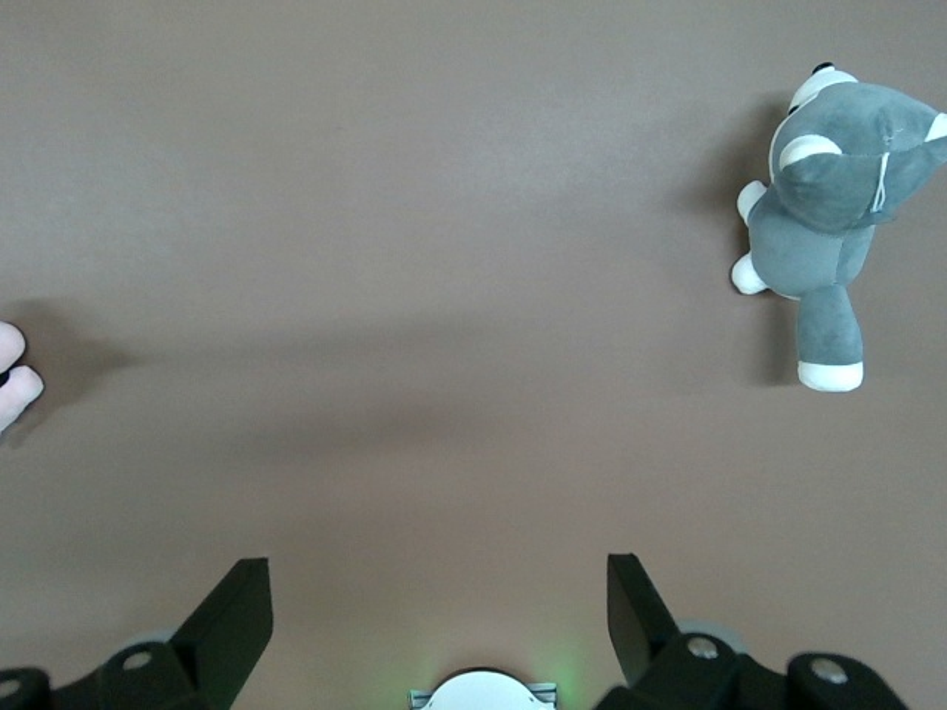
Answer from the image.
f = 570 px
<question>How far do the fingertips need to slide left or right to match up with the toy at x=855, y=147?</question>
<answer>Right 29.5 cm.</answer>
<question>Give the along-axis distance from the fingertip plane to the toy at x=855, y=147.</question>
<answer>27.8 cm.</answer>
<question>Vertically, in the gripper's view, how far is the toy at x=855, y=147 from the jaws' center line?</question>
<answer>Up 18.5 cm.</answer>
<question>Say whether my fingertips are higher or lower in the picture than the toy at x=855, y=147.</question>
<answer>Lower.</answer>
